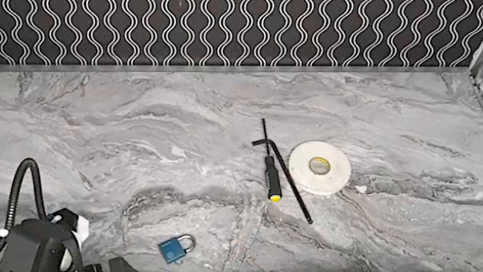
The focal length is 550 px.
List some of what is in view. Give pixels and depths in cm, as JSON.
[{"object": "white tape roll", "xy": [322, 169], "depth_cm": 106.0}, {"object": "black yellow screwdriver", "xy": [271, 182], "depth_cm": 102.1}, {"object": "black hex key", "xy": [269, 141], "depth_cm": 109.5}]
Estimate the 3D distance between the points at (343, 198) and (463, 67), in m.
0.485
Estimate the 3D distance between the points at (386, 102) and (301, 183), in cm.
29.3
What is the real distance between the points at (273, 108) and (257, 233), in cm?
29.7
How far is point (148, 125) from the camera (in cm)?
112.3
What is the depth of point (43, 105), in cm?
115.8
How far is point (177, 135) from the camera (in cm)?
111.5
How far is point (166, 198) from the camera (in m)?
1.024
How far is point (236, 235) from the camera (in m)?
0.973
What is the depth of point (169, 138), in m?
1.105
